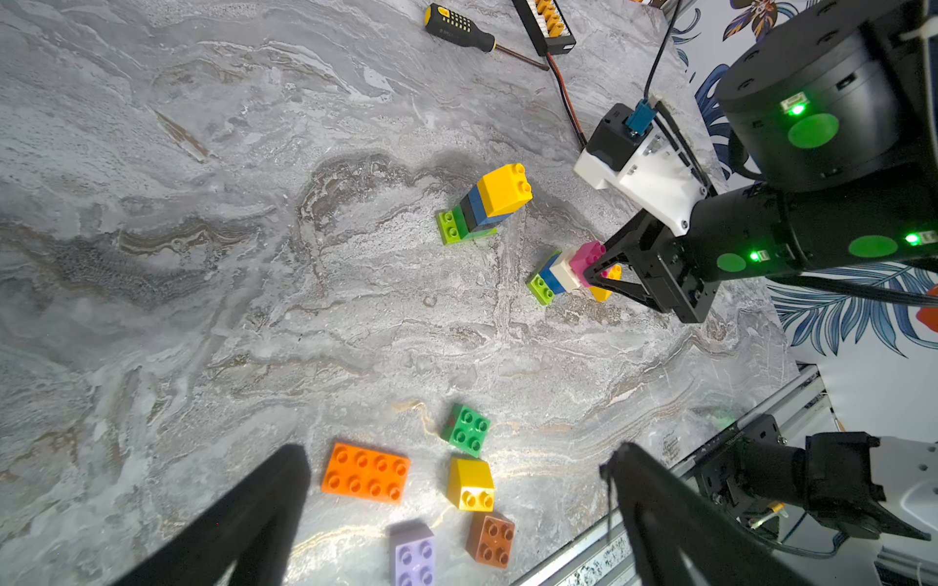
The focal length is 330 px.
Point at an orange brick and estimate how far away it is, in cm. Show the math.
Location: (366, 474)
Opposite edges: (328, 466), (405, 484)
Size in the image = sqrt((405 - 328)^2 + (484 - 466)^2) = 79 px
True size: about 6.1 cm
Depth = focal length * true size / size in the image = 330 * 6.1 / 79 = 25.5 cm
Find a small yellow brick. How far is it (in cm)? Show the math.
Location: (503, 186)
Opposite edges: (481, 198), (527, 183)
Size in the image = sqrt((527 - 481)^2 + (198 - 183)^2) = 48 px
True size: about 4.1 cm
Depth = focal length * true size / size in the image = 330 * 4.1 / 48 = 28.2 cm
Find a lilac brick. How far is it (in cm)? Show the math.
Location: (412, 542)
Opposite edges: (392, 556), (434, 555)
Size in the image = sqrt((434 - 392)^2 + (556 - 555)^2) = 42 px
True size: about 3.2 cm
Depth = focal length * true size / size in the image = 330 * 3.2 / 42 = 25.1 cm
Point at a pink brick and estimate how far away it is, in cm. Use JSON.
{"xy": [591, 251], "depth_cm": 33.4}
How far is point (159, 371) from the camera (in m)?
0.228
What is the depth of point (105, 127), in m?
0.247
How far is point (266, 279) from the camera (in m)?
0.268
